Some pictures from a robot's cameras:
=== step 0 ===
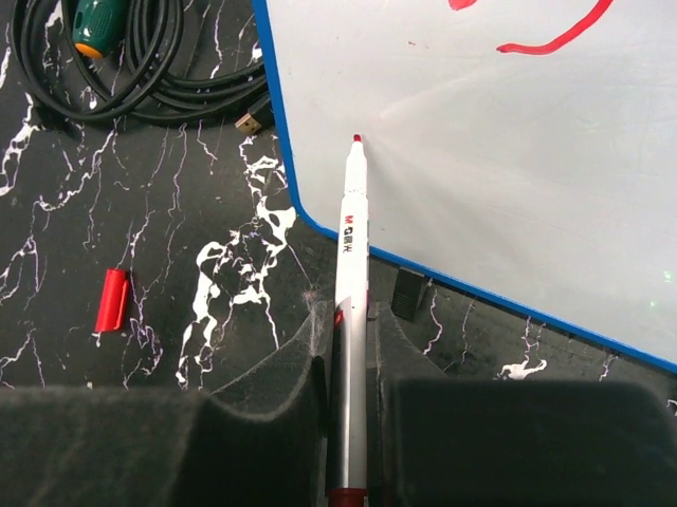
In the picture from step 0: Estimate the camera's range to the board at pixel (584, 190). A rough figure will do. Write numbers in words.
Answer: Fifteen centimetres.
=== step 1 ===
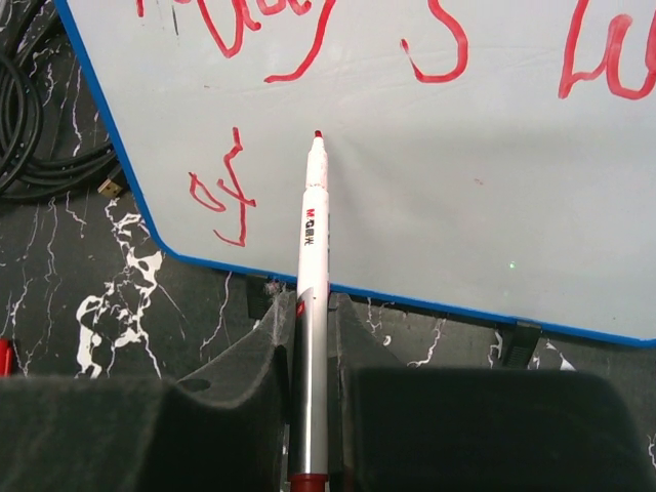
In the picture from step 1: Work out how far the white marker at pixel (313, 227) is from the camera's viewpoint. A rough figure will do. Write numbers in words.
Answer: Fifteen centimetres.
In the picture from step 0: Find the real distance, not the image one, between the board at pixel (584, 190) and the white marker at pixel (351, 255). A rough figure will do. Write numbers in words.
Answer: Eight centimetres.
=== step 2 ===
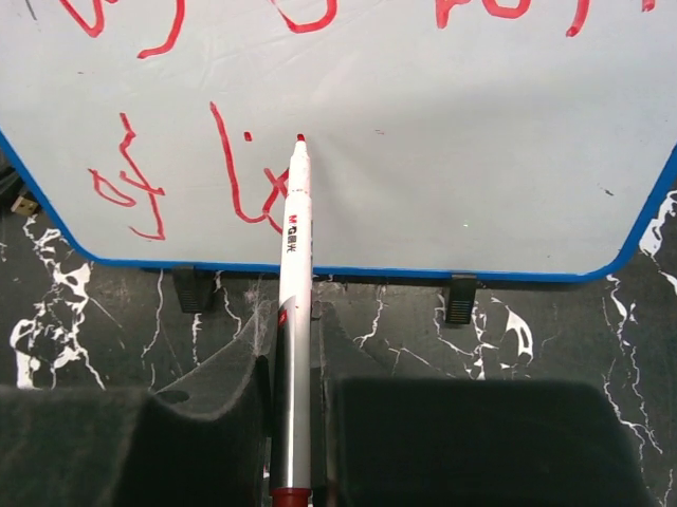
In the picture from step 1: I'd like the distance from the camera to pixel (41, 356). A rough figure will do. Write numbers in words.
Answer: Thirty-one centimetres.
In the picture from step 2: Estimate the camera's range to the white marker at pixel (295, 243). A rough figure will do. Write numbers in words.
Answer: Fifteen centimetres.
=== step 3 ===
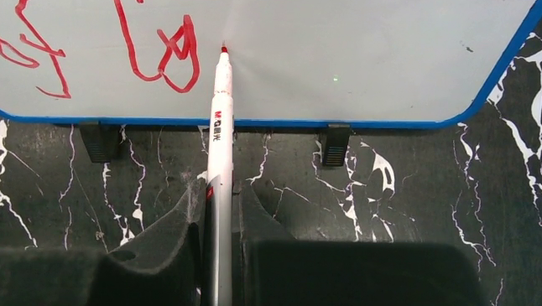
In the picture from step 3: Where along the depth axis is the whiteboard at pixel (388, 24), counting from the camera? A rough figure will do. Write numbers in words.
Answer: Seventeen centimetres.
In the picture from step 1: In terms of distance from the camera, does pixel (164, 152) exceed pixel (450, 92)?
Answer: Yes.
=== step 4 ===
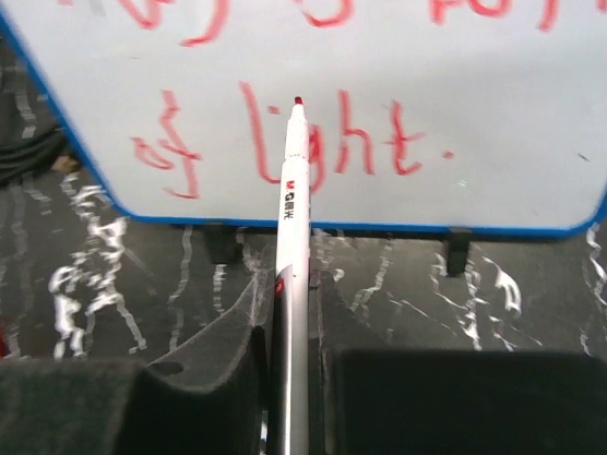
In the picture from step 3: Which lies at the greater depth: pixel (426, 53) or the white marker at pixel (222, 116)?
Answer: Pixel (426, 53).
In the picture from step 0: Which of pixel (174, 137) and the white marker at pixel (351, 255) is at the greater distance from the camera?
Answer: Pixel (174, 137).
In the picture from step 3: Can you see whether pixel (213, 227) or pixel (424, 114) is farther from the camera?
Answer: Pixel (424, 114).
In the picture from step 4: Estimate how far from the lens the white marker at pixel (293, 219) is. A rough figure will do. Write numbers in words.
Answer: Fifteen centimetres.
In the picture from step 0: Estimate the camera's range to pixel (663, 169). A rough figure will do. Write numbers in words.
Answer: Thirteen centimetres.
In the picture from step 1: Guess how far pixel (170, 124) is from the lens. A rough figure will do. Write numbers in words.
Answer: Twenty-one centimetres.
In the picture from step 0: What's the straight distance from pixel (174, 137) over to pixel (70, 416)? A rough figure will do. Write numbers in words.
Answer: Thirty-one centimetres.
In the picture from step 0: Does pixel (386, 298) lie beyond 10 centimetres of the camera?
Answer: Yes.
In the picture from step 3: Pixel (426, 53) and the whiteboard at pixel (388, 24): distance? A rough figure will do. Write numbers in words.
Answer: Three centimetres.
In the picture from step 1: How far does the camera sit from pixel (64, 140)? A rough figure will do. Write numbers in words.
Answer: Thirty-four centimetres.
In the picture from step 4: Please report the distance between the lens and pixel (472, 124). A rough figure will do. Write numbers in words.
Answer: Twenty-two centimetres.
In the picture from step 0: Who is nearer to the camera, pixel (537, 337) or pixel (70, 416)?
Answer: Pixel (70, 416).
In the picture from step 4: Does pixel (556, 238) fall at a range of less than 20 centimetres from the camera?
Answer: No.
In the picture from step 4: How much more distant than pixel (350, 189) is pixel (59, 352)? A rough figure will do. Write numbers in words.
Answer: Eight centimetres.
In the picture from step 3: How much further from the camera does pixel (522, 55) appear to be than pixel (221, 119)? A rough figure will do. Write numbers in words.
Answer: Nine centimetres.
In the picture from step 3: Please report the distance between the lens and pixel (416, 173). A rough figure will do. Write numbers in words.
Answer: Twenty-five centimetres.
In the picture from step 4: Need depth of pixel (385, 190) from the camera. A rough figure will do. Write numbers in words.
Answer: Twenty-six centimetres.
